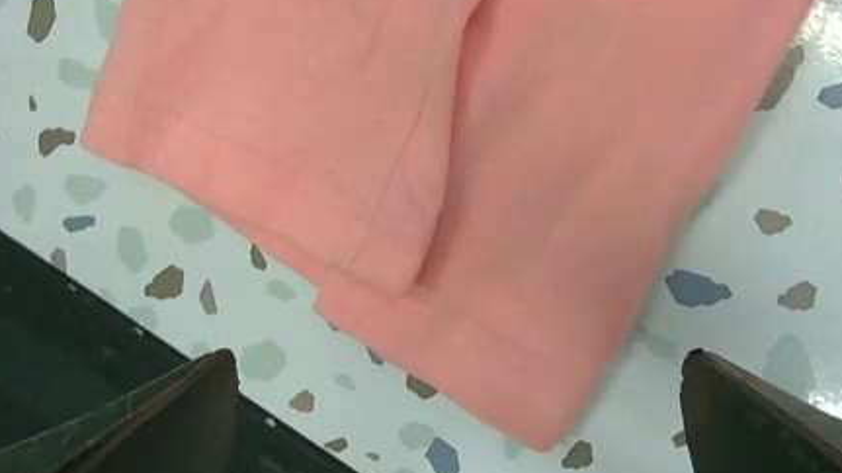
What's the forward offset of the pink cloth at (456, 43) from the fingertips along the tool axis?
A. 6.8 cm
B. 13.4 cm
B

If the jaws kept going straight ahead, would they pass within 3 cm of the pink cloth?
A. Yes
B. No
A

